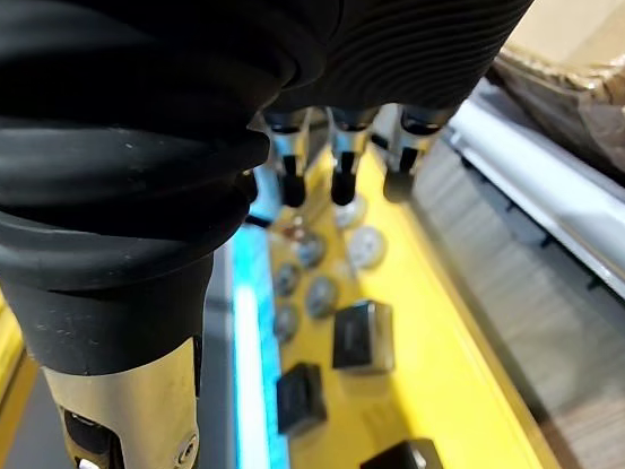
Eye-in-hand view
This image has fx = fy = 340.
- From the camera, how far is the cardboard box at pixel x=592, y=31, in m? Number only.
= 0.170
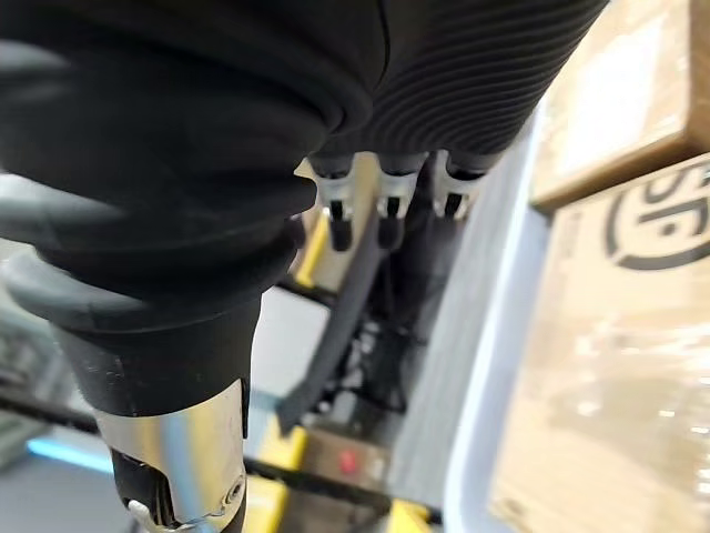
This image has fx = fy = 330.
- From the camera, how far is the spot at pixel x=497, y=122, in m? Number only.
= 0.084
